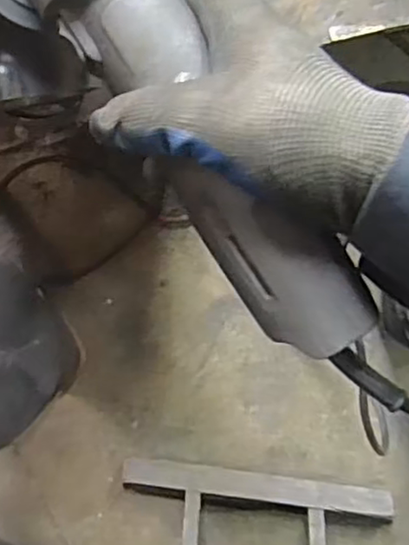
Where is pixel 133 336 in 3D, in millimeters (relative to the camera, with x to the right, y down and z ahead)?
(-89, 71, 783)

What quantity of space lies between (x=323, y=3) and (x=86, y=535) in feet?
2.108

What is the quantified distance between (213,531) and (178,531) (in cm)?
5.9

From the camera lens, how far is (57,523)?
0.800m

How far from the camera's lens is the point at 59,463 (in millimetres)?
795

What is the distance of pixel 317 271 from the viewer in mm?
286

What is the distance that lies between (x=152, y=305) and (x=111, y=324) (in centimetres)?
5.5

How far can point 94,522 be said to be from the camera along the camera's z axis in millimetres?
802

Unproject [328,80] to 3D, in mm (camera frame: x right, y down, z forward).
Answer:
(49, -77, 250)

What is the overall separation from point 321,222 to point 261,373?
1.727 ft

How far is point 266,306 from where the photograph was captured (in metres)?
0.292

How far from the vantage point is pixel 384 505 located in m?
0.786

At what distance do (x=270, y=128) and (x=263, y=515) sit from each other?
25.86 inches

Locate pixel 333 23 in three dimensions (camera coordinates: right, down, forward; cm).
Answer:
(11.5, -22.3, 55.6)

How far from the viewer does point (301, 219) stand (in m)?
0.282

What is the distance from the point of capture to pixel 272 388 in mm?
799

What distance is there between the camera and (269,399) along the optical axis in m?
0.804
